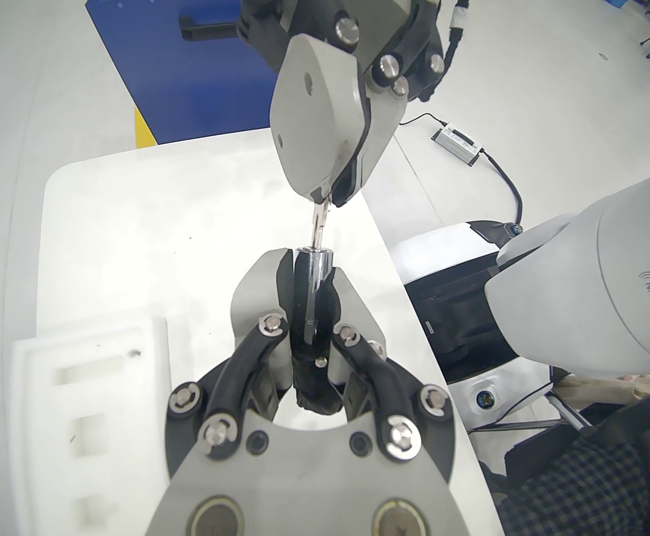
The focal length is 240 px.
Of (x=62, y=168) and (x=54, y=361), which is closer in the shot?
(x=54, y=361)

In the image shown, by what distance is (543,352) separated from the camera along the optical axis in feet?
1.049

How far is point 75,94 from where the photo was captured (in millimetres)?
1277

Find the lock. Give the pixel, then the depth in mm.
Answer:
[313,285], 110 mm

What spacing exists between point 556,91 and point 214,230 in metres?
3.040

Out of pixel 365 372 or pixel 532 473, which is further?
pixel 532 473

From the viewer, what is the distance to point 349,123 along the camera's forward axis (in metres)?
0.070

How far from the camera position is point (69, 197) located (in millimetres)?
428

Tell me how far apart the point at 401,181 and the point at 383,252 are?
3.425ft

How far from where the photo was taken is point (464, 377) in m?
0.644

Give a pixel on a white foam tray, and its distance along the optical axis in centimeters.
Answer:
[76, 386], 30.2 centimeters

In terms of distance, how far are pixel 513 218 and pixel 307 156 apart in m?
1.706

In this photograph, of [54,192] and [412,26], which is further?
[54,192]

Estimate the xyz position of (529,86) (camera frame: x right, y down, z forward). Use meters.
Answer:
(1.786, -1.527, 1.801)

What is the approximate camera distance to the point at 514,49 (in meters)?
1.983

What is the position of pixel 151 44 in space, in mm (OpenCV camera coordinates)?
(-277, -396, 385)

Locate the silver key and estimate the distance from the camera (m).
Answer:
(319, 226), 0.111 m

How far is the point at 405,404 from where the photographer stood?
66 millimetres

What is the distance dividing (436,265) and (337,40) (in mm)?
787

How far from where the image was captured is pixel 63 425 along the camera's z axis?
28.2 centimetres
